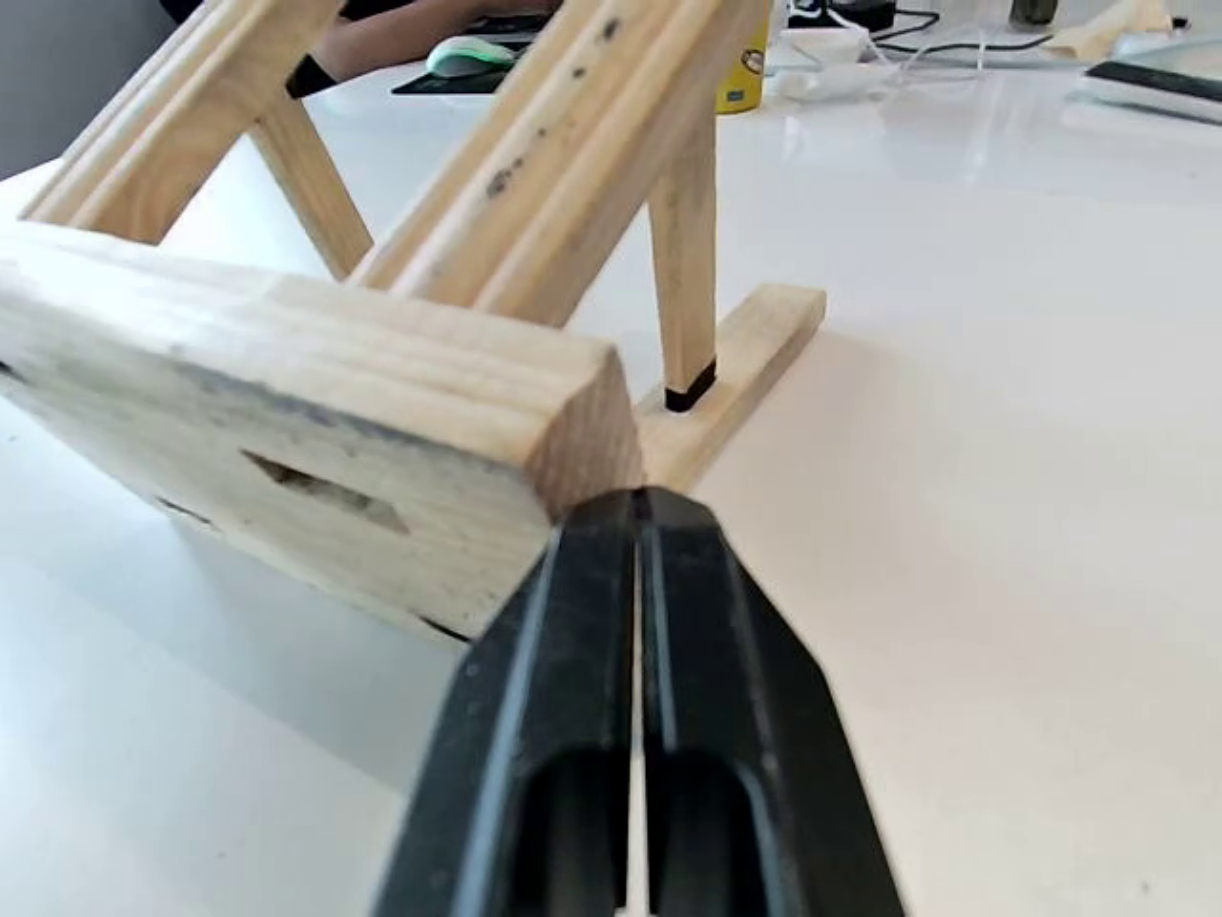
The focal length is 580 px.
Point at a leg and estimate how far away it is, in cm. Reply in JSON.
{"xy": [684, 191], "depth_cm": 18.0}
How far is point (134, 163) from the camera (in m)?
0.159
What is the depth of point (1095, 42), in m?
0.587
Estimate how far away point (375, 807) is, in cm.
16.6
